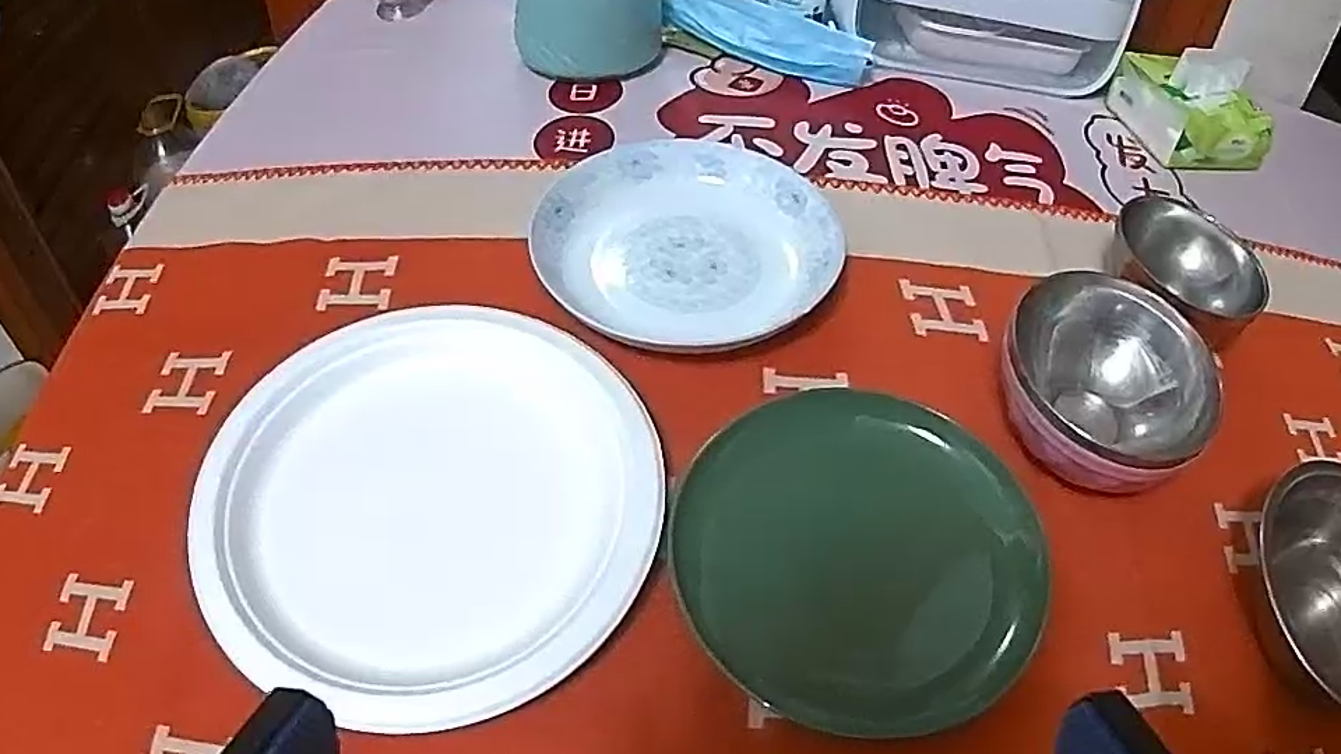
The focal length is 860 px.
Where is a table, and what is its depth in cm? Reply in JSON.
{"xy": [443, 97], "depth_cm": 59.8}
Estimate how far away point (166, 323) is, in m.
0.454
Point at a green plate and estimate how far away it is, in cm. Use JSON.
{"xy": [859, 557], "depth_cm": 38.5}
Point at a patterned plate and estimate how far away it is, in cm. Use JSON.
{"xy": [689, 243], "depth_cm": 49.7}
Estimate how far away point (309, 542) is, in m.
0.373
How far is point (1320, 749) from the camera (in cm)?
33.4
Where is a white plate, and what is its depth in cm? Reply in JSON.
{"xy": [423, 515], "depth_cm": 38.6}
